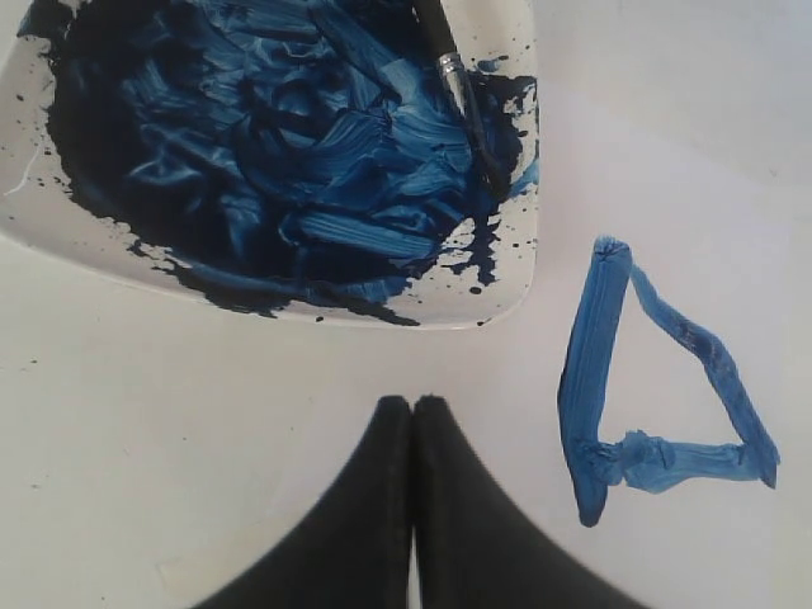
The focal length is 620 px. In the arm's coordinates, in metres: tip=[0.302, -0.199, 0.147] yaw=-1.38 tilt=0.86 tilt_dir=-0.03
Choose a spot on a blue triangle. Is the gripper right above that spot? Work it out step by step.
Blue triangle: pixel (647, 382)
Going straight down, the gripper lands at: (320, 520)
Gap right in the image ≈ 0.152 m
Gap up in the image ≈ 0.066 m
Image right, in the arm's axes = (cos(yaw), sin(yaw)) = (cos(-1.38), sin(-1.38)) = (0.190, -0.982)
Image up, in the arm's axes = (-sin(yaw), cos(yaw)) = (0.982, 0.190)
Move = gap right * image right + gap up * image up = 0.152 * (0.190, -0.982) + 0.066 * (0.982, 0.190) = (0.094, -0.137) m
Goal = tip + move = (0.302, -0.199) + (0.094, -0.137) = (0.396, -0.336) m
Distance to move = sqrt(0.094^2 + (-0.137)^2) = 0.166 m
Lined up (within 0.02 m)? 0.166 >= 0.02, so no
